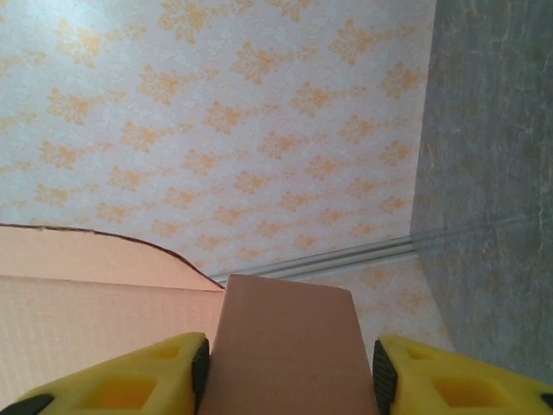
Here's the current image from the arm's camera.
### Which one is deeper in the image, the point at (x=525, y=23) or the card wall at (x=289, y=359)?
The point at (x=525, y=23).

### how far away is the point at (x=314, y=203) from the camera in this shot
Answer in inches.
28.1 inches.

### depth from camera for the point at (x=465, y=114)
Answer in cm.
41.3 centimeters.

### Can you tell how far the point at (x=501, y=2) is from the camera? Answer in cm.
30.3 centimeters.

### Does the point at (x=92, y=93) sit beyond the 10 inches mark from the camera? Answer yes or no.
Yes.

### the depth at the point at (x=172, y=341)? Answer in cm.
8.6 centimeters.

